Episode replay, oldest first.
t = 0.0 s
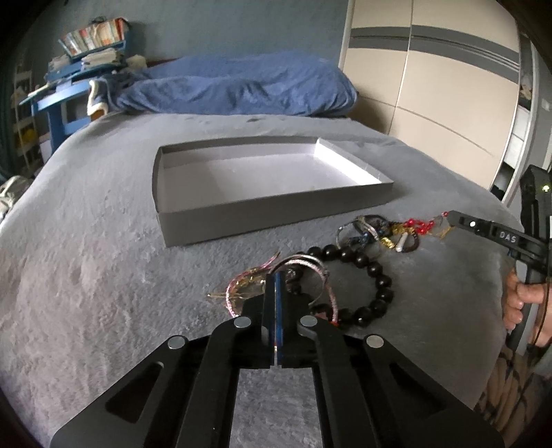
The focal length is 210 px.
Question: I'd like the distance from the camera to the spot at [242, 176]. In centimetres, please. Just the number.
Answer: 28.4

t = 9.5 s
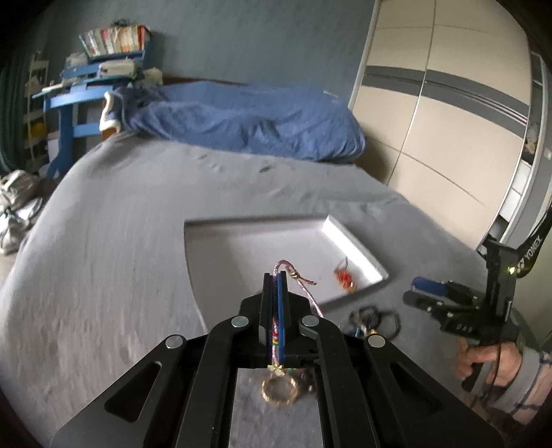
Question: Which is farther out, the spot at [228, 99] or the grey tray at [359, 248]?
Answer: spot at [228, 99]

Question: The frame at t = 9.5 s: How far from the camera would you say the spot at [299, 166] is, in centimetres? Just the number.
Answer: 87.1

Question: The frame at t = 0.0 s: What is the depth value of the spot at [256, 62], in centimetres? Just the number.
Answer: 94.3

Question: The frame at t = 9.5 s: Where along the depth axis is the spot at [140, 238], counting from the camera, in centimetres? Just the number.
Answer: 30.1

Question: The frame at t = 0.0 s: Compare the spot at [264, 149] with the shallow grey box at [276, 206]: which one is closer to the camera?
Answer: shallow grey box at [276, 206]

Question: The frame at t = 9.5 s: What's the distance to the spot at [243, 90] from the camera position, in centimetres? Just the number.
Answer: 104.2

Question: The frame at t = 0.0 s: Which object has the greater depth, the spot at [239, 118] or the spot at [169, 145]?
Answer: spot at [239, 118]

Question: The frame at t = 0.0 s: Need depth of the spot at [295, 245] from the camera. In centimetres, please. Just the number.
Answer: 19.0

